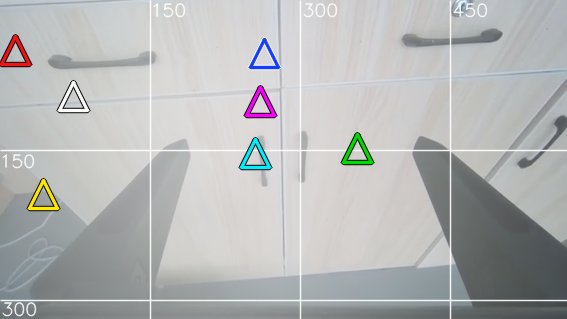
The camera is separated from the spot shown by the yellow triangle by 117.1 centimetres.
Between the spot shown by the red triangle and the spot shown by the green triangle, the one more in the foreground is the spot shown by the red triangle.
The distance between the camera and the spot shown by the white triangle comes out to 39.9 centimetres.
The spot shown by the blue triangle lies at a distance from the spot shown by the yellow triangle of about 126.6 centimetres.
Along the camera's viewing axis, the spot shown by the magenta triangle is 43.3 centimetres out.
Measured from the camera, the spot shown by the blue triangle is 37.3 centimetres away.
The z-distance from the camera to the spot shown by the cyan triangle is 52.5 centimetres.
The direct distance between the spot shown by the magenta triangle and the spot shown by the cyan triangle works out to 12.0 centimetres.
